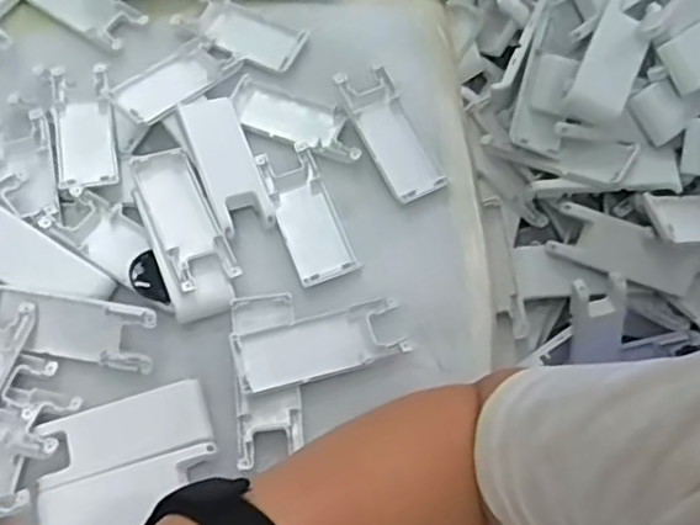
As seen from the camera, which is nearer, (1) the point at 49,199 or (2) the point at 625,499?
(2) the point at 625,499

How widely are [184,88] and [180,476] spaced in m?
0.271

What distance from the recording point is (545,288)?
528mm

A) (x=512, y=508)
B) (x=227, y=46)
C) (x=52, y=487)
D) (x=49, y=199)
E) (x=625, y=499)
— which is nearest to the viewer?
(x=625, y=499)

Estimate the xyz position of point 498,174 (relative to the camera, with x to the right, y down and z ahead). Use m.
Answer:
(0.111, -0.066, 0.554)

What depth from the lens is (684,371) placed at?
269 mm

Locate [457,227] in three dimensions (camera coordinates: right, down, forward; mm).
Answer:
(71, -23, 487)

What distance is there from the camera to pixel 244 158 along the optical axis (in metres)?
0.504

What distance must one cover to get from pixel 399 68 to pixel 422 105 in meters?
0.033

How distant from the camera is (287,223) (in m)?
0.494

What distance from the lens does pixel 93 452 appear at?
0.426m

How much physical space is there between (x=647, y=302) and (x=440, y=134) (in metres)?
0.190

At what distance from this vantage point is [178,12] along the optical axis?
0.570 meters

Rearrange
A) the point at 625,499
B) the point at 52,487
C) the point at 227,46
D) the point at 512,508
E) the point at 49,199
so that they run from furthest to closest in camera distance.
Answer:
1. the point at 227,46
2. the point at 49,199
3. the point at 52,487
4. the point at 512,508
5. the point at 625,499

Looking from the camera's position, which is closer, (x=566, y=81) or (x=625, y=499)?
(x=625, y=499)

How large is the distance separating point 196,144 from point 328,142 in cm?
9.1

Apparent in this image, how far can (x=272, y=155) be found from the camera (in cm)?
51.1

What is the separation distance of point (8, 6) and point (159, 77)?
5.89 inches

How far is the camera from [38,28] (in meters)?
0.561

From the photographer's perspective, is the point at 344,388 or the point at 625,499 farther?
the point at 344,388

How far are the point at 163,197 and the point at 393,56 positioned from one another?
0.191m

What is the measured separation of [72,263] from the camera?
465 mm

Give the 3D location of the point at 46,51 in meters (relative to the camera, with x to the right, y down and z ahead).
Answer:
(-0.227, -0.158, 0.553)
